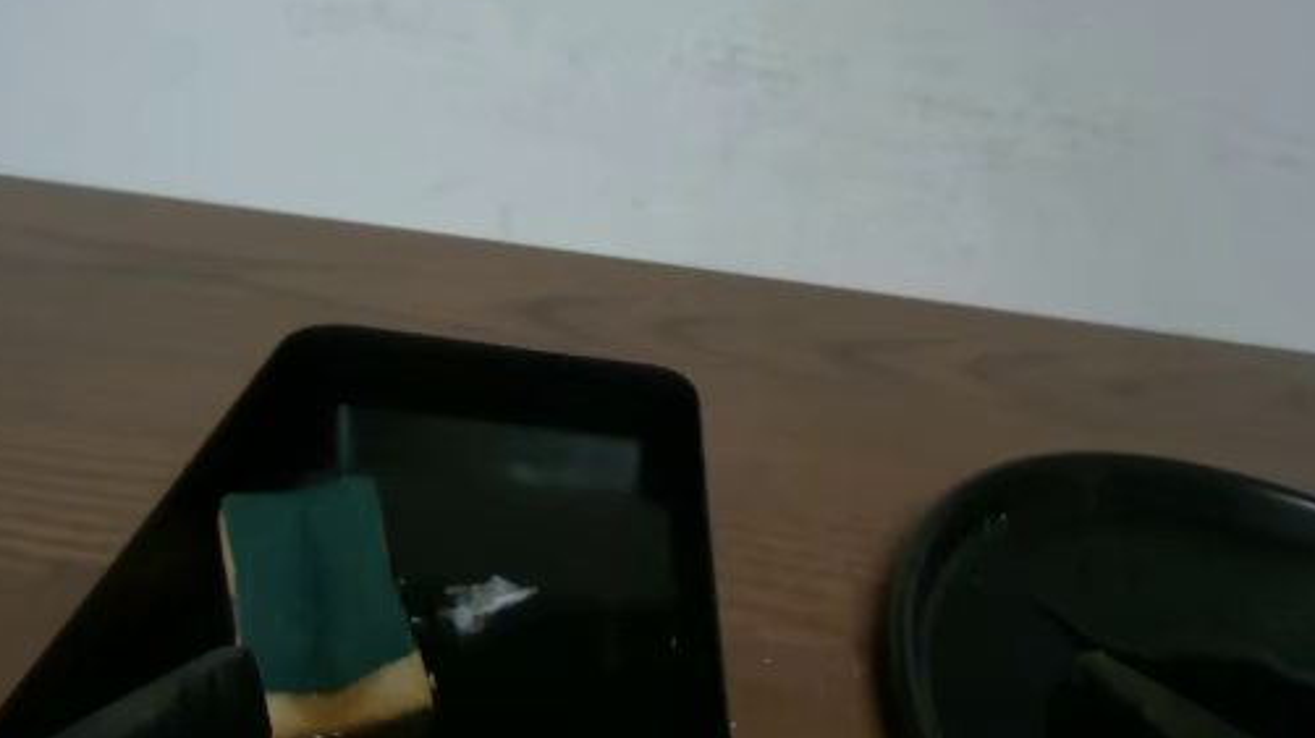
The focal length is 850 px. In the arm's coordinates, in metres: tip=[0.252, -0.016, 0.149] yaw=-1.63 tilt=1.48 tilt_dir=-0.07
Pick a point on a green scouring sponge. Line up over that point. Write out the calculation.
Green scouring sponge: pixel (318, 603)
Going straight down, the gripper lands: below the picture
Offset right in the picture ≈ -0.087 m
Offset up in the picture ≈ 0.133 m
Picture right, in the arm's axes = (cos(yaw), sin(yaw)) = (cos(-1.63), sin(-1.63)) = (-0.059, -0.998)
Picture up, in the arm's axes = (-sin(yaw), cos(yaw)) = (0.998, -0.059)
Move = offset right × picture right + offset up × picture up = -0.087 × (-0.059, -0.998) + 0.133 × (0.998, -0.059) = (0.138, 0.079) m
Target = tip + move = (0.252, -0.016) + (0.138, 0.079) = (0.390, 0.063) m
Distance to move = √(0.138² + 0.079²) = 0.159 m
Lined up before the move (within 0.02 m)? 0.159 ≥ 0.02, so no
